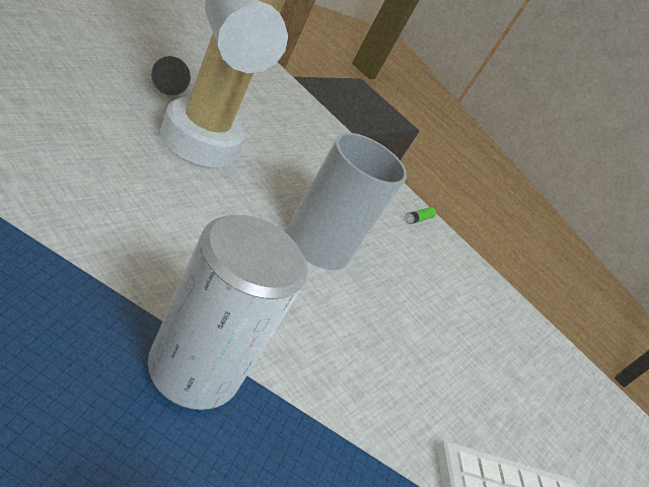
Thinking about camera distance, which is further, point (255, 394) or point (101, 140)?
point (101, 140)

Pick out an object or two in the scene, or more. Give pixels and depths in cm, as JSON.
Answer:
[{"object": "mug", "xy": [345, 200], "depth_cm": 49.3}, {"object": "can", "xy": [225, 310], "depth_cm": 30.9}, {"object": "battery", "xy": [420, 215], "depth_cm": 67.9}, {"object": "ball", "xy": [170, 75], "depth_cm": 61.5}]

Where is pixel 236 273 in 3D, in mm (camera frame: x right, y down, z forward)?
(-47, 16, 300)

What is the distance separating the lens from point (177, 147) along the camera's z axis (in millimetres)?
557

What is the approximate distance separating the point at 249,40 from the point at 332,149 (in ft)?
0.39

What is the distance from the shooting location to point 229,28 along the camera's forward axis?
0.48 meters

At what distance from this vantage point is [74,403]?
338 mm

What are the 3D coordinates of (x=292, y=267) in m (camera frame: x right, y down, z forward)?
(-0.018, 0.014, 0.325)

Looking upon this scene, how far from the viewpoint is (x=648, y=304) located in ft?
8.18

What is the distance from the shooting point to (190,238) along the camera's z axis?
1.600 feet

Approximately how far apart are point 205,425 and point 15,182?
9.81 inches

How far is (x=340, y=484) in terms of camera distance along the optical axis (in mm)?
379

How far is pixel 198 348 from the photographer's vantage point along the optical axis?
330 mm

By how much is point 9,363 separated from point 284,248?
0.18 m

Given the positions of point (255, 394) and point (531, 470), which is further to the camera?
point (531, 470)

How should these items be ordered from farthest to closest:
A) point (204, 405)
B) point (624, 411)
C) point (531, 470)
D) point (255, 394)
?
1. point (624, 411)
2. point (531, 470)
3. point (255, 394)
4. point (204, 405)

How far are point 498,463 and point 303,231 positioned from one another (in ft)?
0.84

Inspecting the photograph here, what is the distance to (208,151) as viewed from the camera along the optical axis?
557 millimetres
